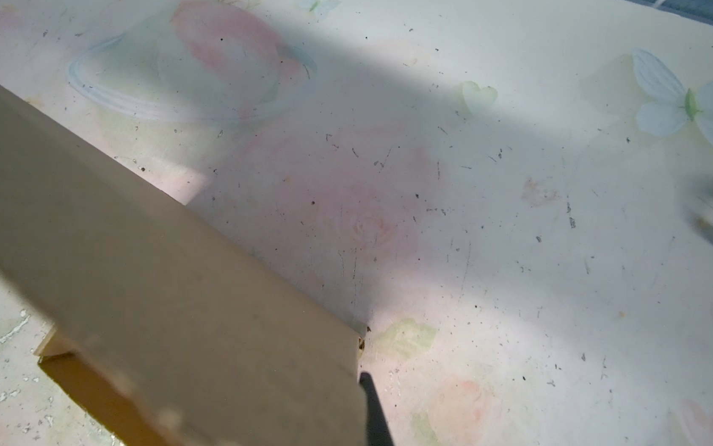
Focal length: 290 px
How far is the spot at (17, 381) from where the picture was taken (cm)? 24.5
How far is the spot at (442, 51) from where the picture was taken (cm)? 29.7
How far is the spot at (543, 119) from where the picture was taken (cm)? 27.7
